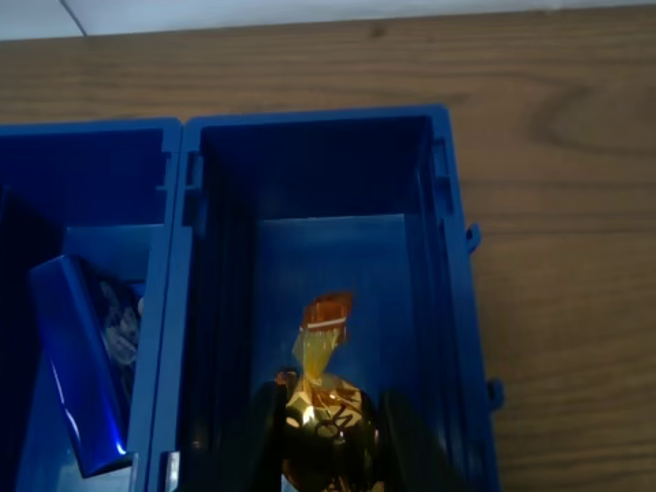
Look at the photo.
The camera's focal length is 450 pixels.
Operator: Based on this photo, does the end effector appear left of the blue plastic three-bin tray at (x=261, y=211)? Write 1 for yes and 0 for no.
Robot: 0
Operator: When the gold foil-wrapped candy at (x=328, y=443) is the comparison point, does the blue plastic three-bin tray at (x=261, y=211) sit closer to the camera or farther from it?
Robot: farther
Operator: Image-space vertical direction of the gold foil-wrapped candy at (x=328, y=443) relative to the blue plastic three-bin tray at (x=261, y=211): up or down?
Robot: down
